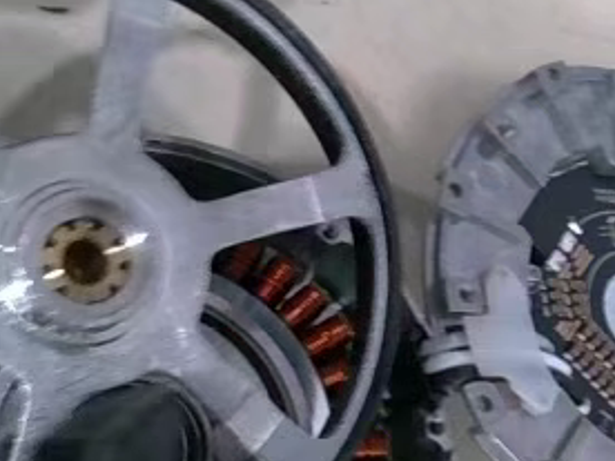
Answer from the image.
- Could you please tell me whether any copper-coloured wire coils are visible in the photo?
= Yes, some copper-coloured coils are visible.
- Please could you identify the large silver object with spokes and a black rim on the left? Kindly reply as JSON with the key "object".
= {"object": "spoked metal rotor"}
- Quick sanity check: the point at 116,241 more than 200mm out from the camera?
= nope
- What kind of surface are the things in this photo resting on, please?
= They are resting on a plain, pale beige or off-white surface.
- Which one is closer up, the spoked rotor @ 81,252 or the point at 350,223?
= spoked rotor @ 81,252
